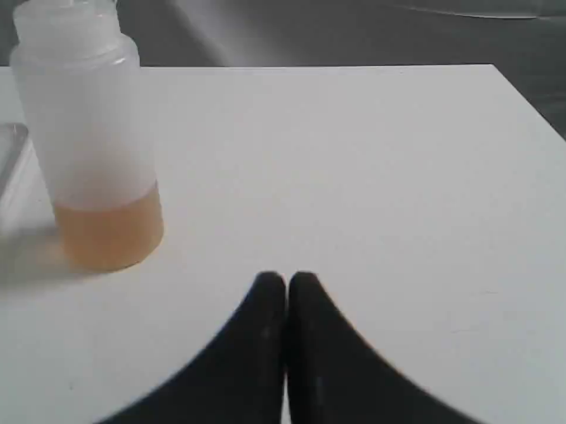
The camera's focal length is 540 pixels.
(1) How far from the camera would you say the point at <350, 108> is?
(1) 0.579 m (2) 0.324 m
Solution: 1
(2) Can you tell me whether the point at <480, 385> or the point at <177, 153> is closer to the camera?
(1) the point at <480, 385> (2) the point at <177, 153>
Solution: 1
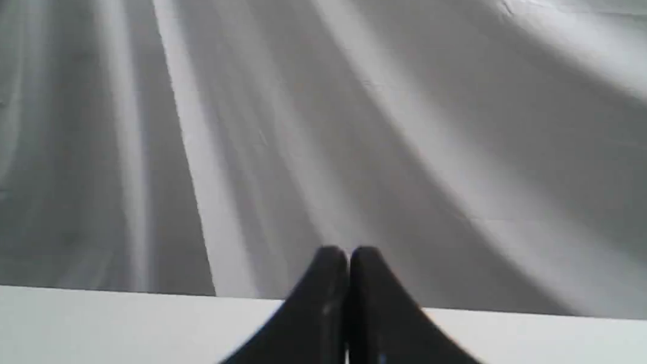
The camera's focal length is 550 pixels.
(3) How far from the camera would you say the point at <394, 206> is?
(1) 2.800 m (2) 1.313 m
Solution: 2
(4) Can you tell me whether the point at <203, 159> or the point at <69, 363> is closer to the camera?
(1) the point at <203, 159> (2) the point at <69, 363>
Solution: 2
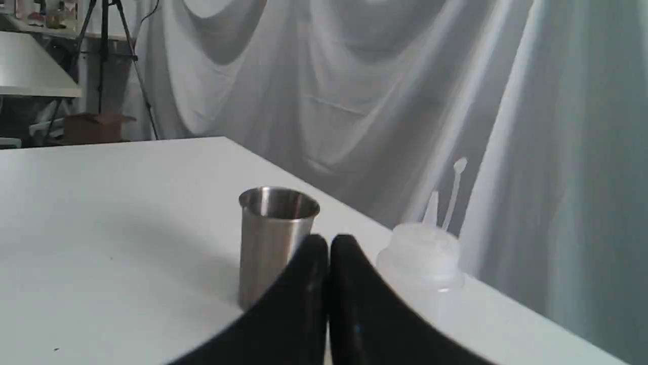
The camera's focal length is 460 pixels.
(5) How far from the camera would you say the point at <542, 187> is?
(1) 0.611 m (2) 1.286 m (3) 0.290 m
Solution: 2
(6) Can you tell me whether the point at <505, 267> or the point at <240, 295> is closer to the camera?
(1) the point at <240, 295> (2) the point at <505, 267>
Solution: 1
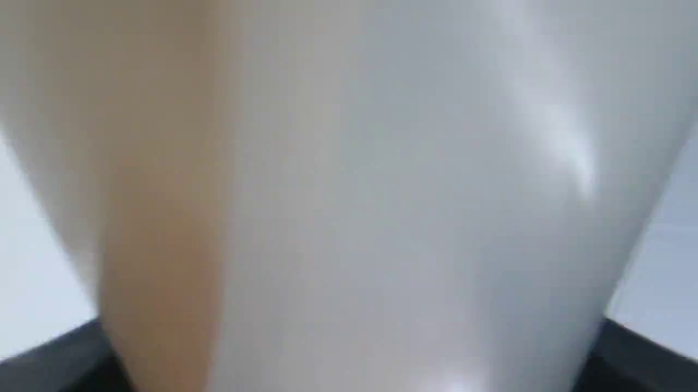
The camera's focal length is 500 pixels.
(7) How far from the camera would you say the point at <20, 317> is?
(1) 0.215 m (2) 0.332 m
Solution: 2
